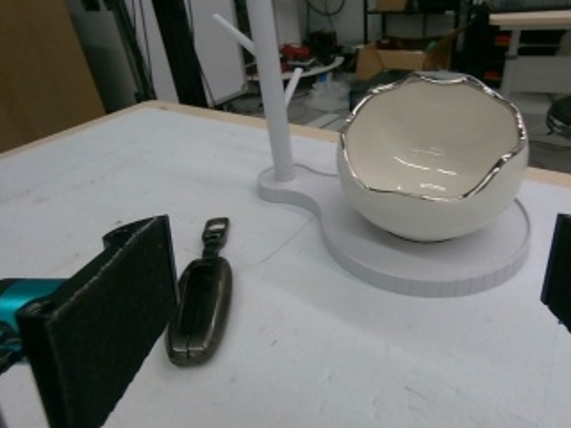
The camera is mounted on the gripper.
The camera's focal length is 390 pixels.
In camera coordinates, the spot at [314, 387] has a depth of twenty-two centimetres.
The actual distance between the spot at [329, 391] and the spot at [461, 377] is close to seven centimetres.
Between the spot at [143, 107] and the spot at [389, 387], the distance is seventy centimetres.
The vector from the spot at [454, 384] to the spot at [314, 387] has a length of eight centimetres.
